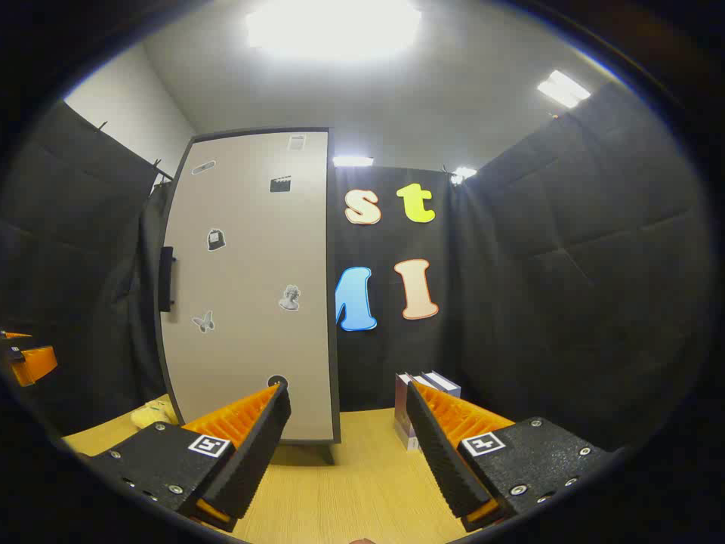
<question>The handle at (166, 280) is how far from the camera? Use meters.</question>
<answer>0.356m</answer>
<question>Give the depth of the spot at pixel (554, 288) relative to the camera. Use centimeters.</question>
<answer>62.2cm</answer>
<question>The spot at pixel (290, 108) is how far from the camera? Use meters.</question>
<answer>1.860m</answer>
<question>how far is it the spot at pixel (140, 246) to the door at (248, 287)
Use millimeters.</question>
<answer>1050mm</answer>
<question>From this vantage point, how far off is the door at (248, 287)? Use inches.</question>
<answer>16.4in</answer>
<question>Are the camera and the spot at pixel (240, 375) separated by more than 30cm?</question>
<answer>yes</answer>
